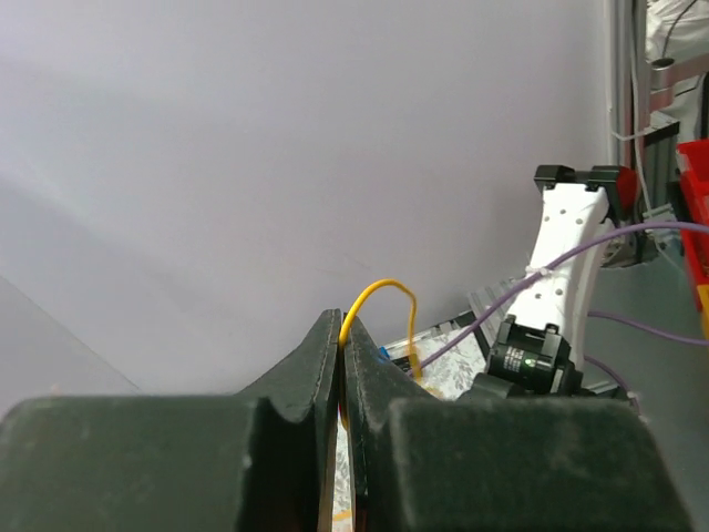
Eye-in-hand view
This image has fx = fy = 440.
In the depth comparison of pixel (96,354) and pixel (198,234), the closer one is pixel (198,234).
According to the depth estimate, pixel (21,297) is 769 millimeters from the camera.
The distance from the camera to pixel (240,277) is 762 millimeters.
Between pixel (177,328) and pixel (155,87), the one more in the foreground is pixel (155,87).
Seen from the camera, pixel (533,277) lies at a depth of 482 millimeters.
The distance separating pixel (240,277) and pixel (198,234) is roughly 107 millimeters.
